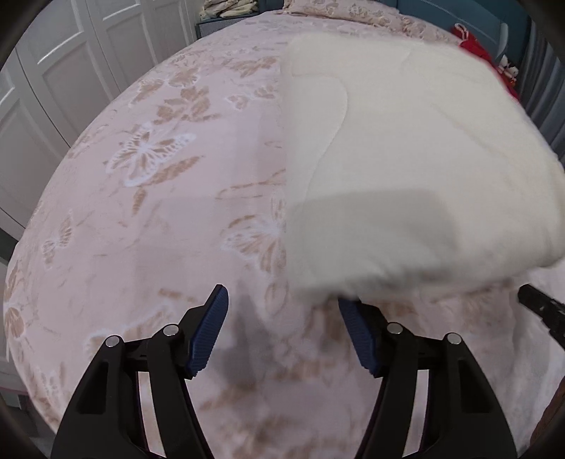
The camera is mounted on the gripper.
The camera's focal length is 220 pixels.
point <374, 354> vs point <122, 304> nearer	point <374, 354>
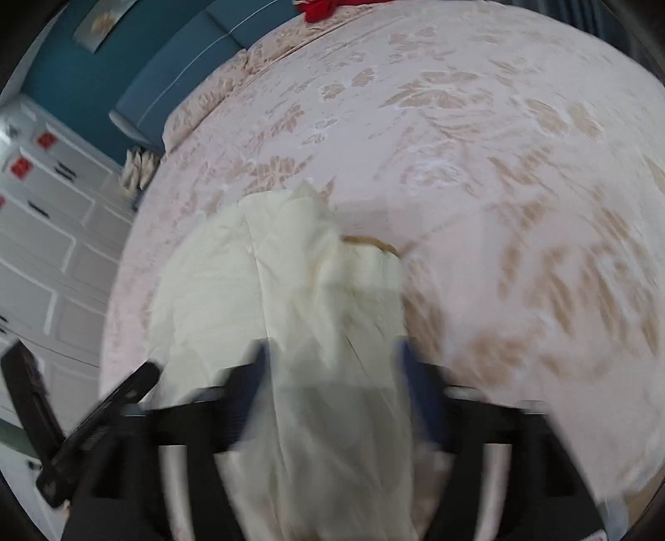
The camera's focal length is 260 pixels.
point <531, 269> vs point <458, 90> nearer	point <531, 269>
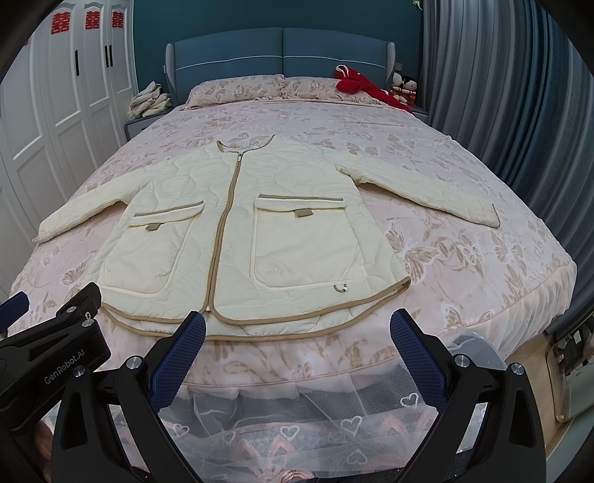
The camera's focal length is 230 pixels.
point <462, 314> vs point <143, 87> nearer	point <462, 314>
